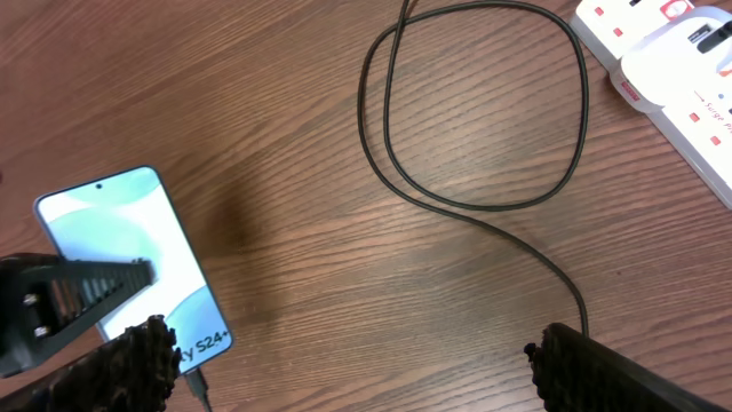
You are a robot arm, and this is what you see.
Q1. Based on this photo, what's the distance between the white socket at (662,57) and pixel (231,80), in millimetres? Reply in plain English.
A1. The actual distance between the white socket at (662,57) and pixel (231,80) is close to 381 mm.

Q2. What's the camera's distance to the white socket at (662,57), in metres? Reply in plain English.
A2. Seen from the camera, the white socket at (662,57) lies at a depth of 0.252 m.

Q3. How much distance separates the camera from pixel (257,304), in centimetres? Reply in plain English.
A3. Pixel (257,304) lies at roughly 39.8 cm from the camera.

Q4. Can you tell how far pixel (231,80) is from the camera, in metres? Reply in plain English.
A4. Along the camera's viewing axis, pixel (231,80) is 0.403 m out.

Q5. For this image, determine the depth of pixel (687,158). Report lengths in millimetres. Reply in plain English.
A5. The z-distance from the camera to pixel (687,158) is 292 mm.

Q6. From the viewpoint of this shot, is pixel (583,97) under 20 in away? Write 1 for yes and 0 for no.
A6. 1

